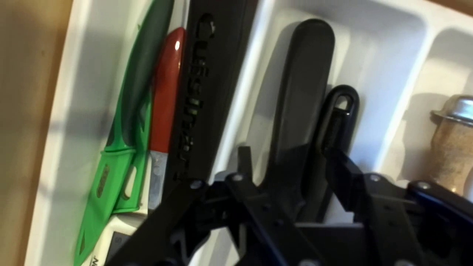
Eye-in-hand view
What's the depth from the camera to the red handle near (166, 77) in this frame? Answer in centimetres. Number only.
18.6
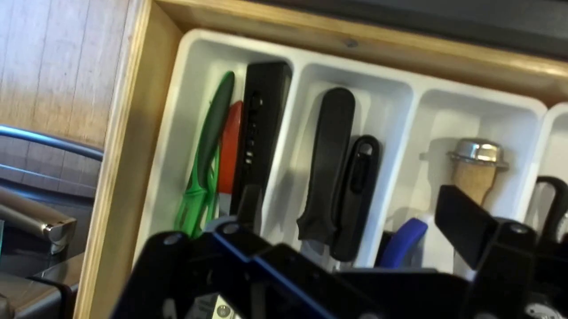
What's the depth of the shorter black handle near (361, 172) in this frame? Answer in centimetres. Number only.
27.8
